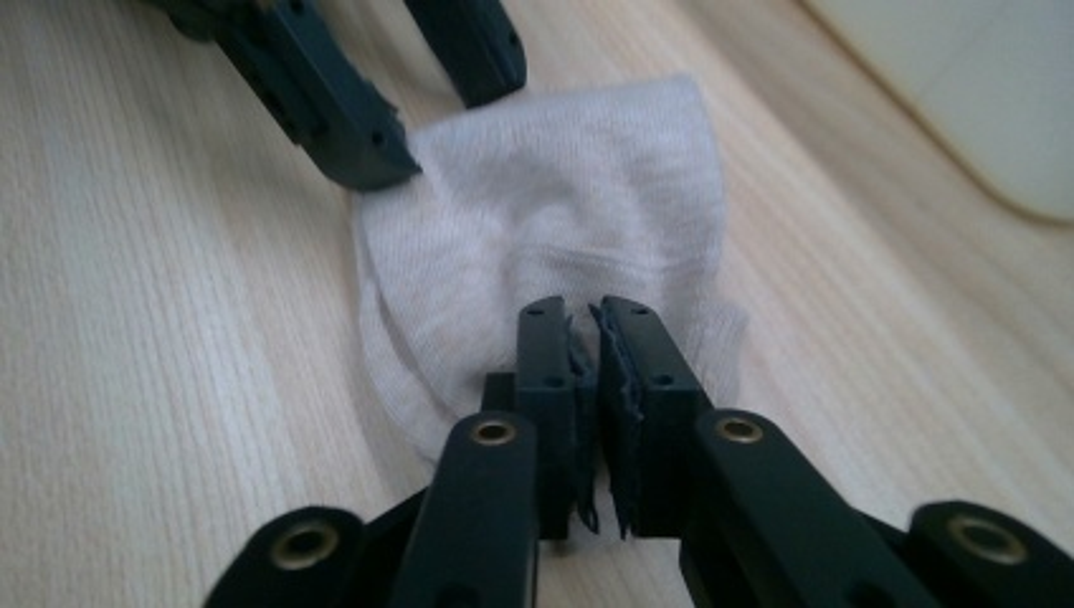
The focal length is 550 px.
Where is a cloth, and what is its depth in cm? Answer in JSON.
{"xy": [561, 203], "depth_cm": 10.1}
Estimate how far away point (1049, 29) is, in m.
0.13
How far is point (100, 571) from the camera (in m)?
0.10
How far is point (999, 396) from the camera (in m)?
0.14
